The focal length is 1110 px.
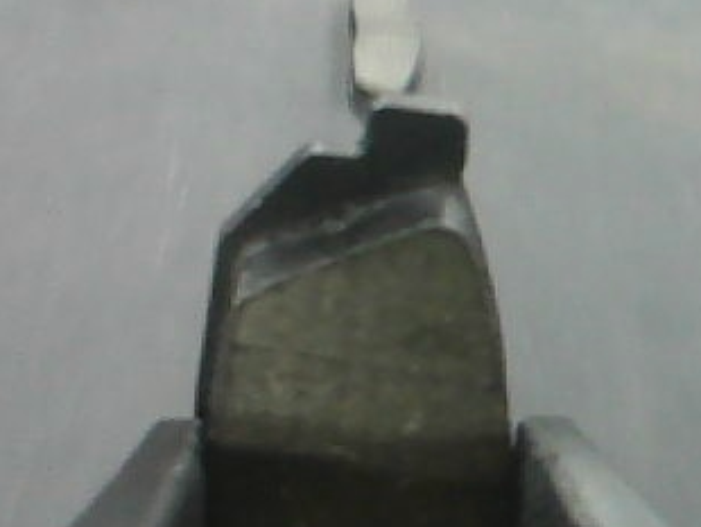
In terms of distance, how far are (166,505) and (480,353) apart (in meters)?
0.038

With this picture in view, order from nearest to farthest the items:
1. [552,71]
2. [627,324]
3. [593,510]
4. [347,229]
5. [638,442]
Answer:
[593,510], [347,229], [638,442], [627,324], [552,71]

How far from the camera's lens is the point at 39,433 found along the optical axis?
397mm

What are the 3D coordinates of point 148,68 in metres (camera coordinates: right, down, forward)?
(-0.097, -0.093, 0.531)

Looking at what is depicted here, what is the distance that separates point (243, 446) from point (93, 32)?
45.7 cm

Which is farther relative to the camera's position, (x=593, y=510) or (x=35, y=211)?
(x=35, y=211)

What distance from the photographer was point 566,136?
521 mm

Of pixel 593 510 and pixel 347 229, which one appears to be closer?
pixel 593 510

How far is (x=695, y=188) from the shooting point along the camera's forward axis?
0.504m

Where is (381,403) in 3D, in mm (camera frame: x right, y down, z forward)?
(3, 16, 125)

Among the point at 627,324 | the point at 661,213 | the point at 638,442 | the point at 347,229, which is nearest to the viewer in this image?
the point at 347,229

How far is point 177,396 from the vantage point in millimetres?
411

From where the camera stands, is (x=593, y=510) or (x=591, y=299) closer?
(x=593, y=510)

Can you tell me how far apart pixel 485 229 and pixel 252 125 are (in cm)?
11.9

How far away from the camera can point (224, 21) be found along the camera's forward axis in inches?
22.12

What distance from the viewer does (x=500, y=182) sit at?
0.497 m

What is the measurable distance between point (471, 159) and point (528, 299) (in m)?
0.084

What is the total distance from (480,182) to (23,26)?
0.238m

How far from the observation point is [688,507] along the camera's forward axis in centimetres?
39.4

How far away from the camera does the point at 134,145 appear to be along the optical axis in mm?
495

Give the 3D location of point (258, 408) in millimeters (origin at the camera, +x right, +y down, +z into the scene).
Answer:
(-10, 16, 124)

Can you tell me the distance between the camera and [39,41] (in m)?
0.538

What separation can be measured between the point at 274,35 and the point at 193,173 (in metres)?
0.108
